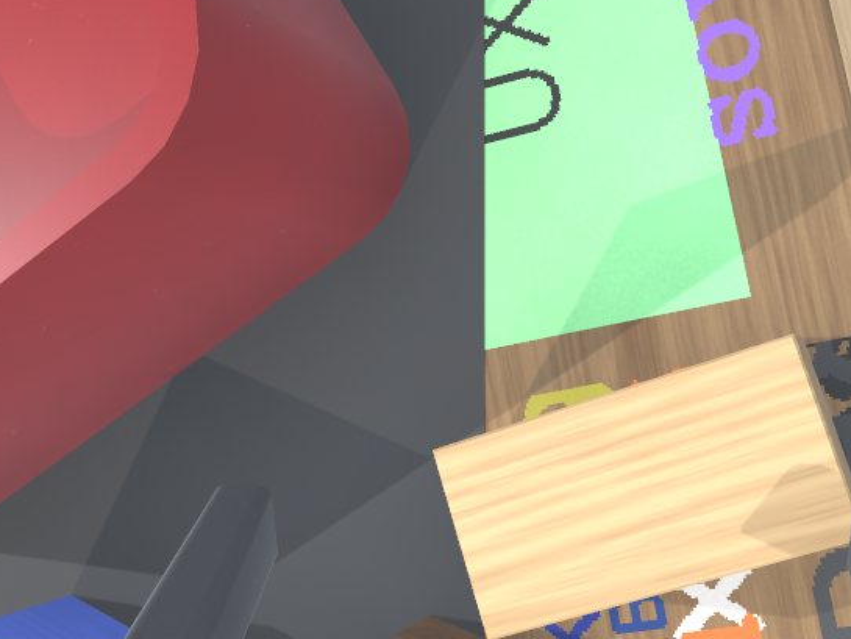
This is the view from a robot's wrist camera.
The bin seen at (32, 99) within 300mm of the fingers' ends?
Yes.
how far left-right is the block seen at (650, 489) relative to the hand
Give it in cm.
About 1.5cm right.
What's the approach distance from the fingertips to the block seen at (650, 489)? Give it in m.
I'd say 0.036m.
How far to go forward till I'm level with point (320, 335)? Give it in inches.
4.0in in the pointing direction.
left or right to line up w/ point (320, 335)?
Left, no doubt.
